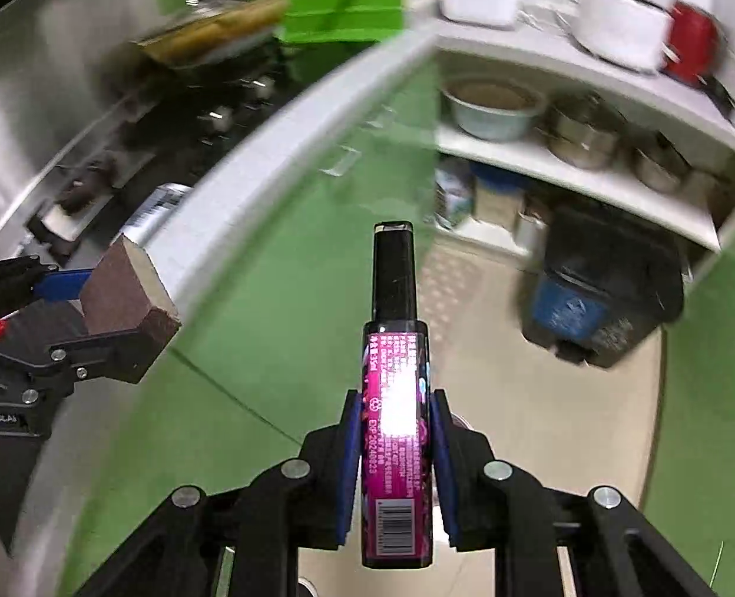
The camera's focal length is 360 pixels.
<question>Does pixel x=208, y=330 sit beyond the 60 centimetres mark from the camera?</question>
<answer>no</answer>
<question>What's the distance to pixel x=205, y=427 from the camera position? Roughly is fine. Don't use digits.</question>
<answer>forty-one centimetres</answer>
<question>I'd like to know the distance between pixel x=476, y=479 and pixel x=656, y=379. Roughly is fine. Don't use digits.</question>
<answer>one hundred twenty-eight centimetres</answer>
<question>Guess how far pixel x=656, y=379 is from the lens. Roughly is fine. Don't use digits.</question>
<answer>ninety-one centimetres</answer>
